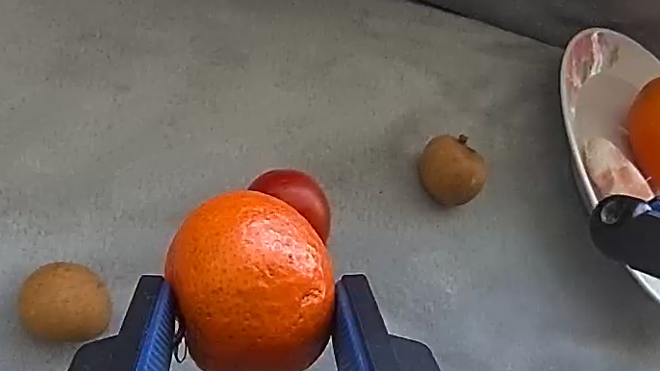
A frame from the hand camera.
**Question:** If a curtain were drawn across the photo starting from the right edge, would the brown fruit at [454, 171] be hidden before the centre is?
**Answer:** Yes

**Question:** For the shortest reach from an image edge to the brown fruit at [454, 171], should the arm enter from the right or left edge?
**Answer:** Right

